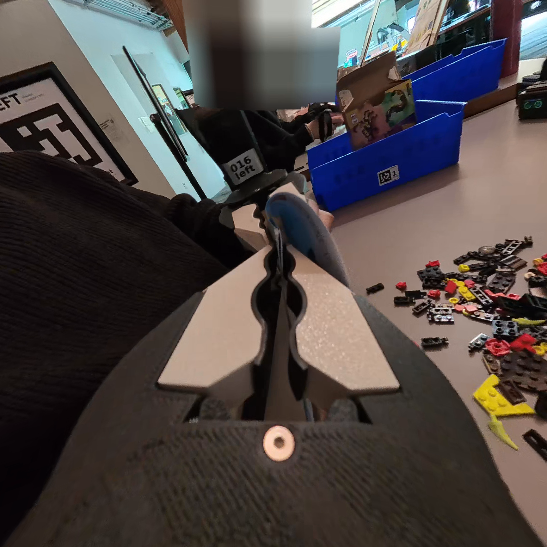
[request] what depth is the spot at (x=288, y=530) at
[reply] 0.041 m
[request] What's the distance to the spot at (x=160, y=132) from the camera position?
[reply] 0.870 m
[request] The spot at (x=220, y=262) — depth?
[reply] 0.415 m
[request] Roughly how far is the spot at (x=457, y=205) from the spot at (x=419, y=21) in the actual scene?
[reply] 1.204 m
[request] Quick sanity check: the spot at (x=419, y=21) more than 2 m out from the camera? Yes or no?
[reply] no
